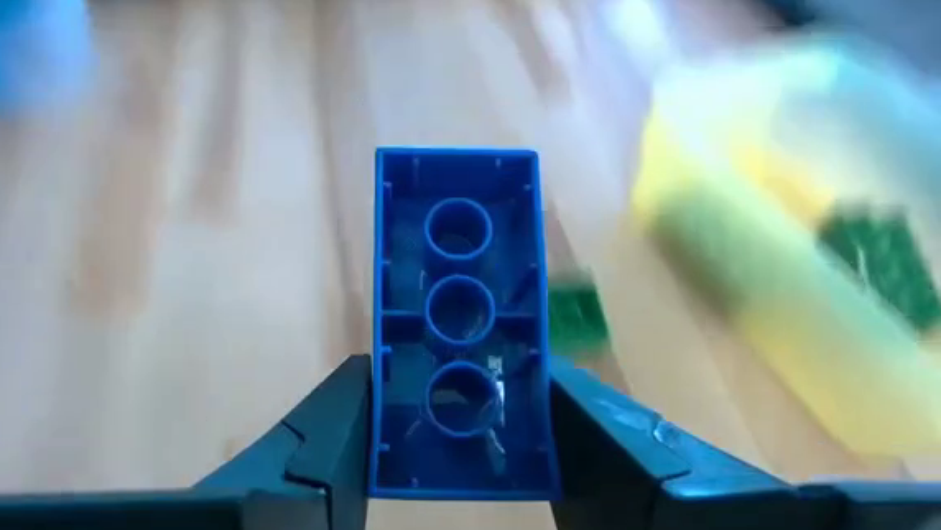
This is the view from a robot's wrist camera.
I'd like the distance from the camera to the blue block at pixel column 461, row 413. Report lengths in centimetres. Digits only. 9.5
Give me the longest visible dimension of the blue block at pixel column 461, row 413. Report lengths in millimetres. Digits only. 64
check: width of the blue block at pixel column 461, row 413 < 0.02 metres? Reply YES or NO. NO
